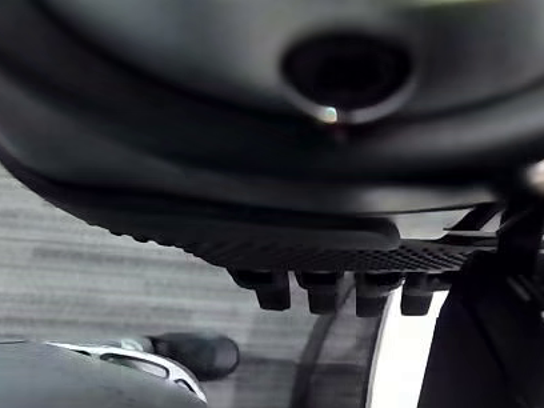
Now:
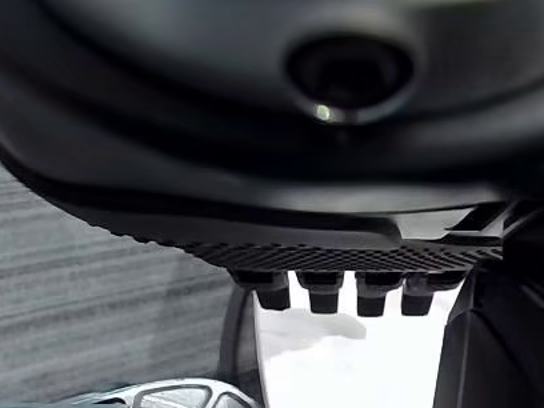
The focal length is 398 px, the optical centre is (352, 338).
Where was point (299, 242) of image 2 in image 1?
on the gripper
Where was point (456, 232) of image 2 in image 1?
on the gripper
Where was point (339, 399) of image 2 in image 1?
out of view
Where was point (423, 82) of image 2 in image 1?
on the gripper
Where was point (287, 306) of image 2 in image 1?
on the gripper
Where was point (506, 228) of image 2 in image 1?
on the gripper
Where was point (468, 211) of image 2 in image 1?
on the gripper
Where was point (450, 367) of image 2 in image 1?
on the gripper
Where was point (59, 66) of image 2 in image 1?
on the gripper
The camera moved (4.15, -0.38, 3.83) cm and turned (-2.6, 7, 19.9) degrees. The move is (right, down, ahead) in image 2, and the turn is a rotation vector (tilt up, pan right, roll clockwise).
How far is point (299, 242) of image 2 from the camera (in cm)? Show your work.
Same point in image 1: it moves with the camera, so can't triangulate
Depth by eye ≈ 6.9 cm
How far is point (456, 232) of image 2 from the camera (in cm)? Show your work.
Same point in image 1: it moves with the camera, so can't triangulate
Depth by eye ≈ 6.4 cm
